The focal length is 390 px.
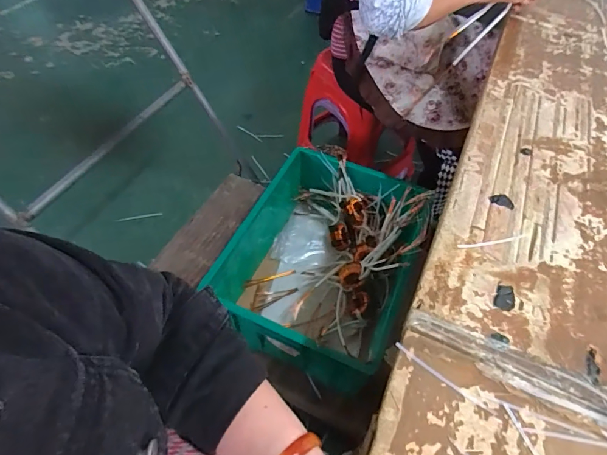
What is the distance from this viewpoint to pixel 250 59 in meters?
2.17

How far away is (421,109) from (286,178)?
1.451 ft

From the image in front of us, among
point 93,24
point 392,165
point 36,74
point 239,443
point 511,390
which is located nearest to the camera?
point 239,443

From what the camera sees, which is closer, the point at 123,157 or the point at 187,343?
the point at 187,343

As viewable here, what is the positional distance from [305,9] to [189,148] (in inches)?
58.99

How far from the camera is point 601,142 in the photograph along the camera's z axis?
0.64 meters

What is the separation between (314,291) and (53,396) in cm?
88.0

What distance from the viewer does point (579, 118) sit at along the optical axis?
67.2cm

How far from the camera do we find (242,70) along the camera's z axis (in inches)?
84.77

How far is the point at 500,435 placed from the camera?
0.37 m

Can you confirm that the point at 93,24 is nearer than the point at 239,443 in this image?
No

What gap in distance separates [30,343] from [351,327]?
90.8 cm

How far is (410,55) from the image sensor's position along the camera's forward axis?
99.9 centimetres

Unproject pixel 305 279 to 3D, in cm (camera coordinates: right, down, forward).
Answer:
(0.6, 14.9, 110.2)

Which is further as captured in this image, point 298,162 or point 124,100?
point 124,100

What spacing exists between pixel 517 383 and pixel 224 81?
6.804ft

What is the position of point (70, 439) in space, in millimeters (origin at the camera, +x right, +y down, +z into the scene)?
(-115, 104, 190)

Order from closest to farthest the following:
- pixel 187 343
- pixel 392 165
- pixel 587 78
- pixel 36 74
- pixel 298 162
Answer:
pixel 187 343
pixel 587 78
pixel 298 162
pixel 392 165
pixel 36 74

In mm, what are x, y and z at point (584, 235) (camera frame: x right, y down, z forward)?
(378, 11, 519)

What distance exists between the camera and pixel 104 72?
2094 millimetres

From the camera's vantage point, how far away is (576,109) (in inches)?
27.11

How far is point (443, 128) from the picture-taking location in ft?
3.38
